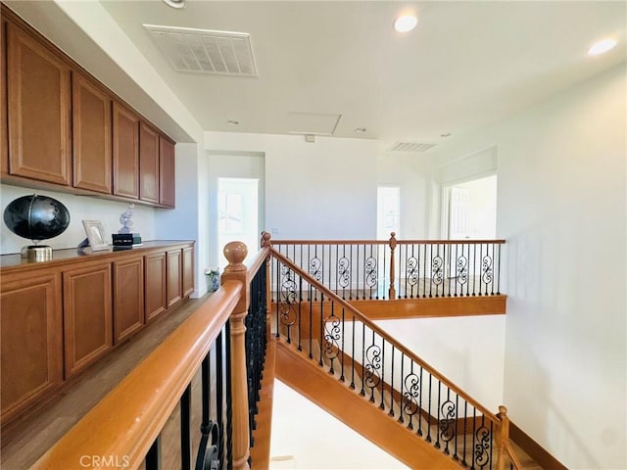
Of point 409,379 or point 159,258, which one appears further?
point 409,379

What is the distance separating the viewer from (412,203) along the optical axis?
5.87 metres

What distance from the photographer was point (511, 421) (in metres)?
3.74

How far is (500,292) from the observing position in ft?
13.3

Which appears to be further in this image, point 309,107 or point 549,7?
point 309,107

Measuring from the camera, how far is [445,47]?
2324 mm

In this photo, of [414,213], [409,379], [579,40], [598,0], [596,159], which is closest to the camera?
[598,0]

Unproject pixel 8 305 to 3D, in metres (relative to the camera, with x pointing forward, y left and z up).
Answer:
(1.49, 1.70, -0.39)

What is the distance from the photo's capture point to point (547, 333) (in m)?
3.36

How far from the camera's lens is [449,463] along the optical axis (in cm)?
278

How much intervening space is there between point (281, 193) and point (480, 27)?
10.6ft

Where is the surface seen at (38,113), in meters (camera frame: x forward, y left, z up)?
(1.82, 1.86, 0.83)

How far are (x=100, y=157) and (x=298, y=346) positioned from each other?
2.57 meters

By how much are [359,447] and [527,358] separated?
2539mm

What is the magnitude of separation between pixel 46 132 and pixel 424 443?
4.20 meters

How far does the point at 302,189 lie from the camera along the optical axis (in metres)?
4.62

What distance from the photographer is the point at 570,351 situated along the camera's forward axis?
3.06 meters

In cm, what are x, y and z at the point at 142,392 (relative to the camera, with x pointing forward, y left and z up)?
(40, 25, -23)

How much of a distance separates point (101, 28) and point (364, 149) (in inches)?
146

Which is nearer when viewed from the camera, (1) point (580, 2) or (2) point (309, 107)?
(1) point (580, 2)

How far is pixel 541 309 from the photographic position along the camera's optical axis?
11.3 feet

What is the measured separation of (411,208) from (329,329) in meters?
3.47

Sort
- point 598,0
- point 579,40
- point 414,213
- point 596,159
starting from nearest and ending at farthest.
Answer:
point 598,0 → point 579,40 → point 596,159 → point 414,213
